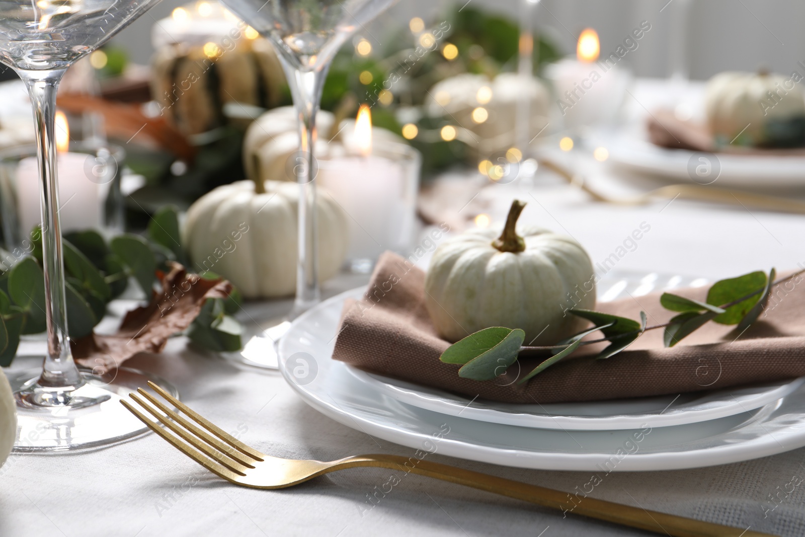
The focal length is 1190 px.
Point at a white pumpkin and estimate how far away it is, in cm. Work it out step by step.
Pixel: (510, 283)
Edges: (425, 284), (594, 283)
Span in the image = sqrt((594 - 425)^2 + (284 - 283)^2) = 169 px
Physical span: about 7.5 cm
Distance from the camera = focal length * physical span / span in the image = 1190 * 7.5 / 169 = 52.8 cm
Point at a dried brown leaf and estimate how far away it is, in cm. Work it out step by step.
Pixel: (151, 320)
Edges: (80, 364), (220, 279)
Span in the image = sqrt((220 - 80)^2 + (364 - 279)^2) = 164 px
Physical span: about 7.9 cm
Distance from the camera = focal length * physical span / span in the image = 1190 * 7.9 / 164 = 57.3 cm
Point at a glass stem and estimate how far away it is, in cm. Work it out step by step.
Pixel: (52, 231)
Edges: (42, 72), (61, 386)
Span in the image = sqrt((61 - 42)^2 + (386 - 72)^2) = 315 px
Physical span: about 13.0 cm
Distance from the camera = focal length * physical span / span in the image = 1190 * 13.0 / 315 = 49.1 cm
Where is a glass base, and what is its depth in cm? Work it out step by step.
Pixel: (79, 410)
Edges: (18, 420), (177, 394)
Span in the image = sqrt((177 - 18)^2 + (420 - 394)^2) = 161 px
Physical span: about 6.7 cm
Distance from the camera = focal length * physical span / span in the image = 1190 * 6.7 / 161 = 49.5 cm
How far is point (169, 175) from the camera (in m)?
0.816
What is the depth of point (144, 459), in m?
0.468
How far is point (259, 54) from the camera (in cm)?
92.2
